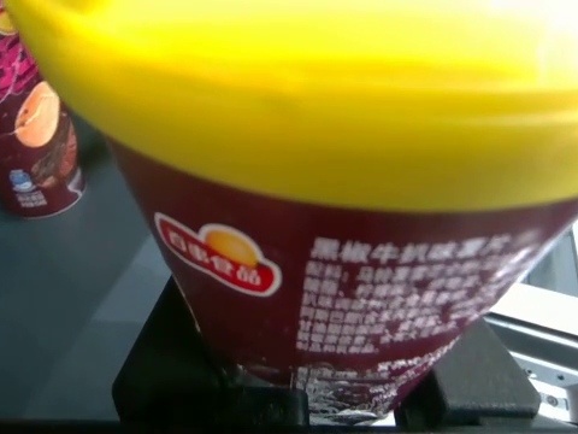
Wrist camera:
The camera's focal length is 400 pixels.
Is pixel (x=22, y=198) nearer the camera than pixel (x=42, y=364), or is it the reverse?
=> Pixel (x=42, y=364).
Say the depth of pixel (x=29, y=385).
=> About 0.22 m.
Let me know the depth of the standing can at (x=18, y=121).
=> About 0.23 m.
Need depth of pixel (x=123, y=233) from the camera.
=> About 0.30 m.
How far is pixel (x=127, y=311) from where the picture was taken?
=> About 0.26 m.
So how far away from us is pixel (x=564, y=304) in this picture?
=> About 0.51 m.
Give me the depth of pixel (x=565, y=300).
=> About 0.52 m.
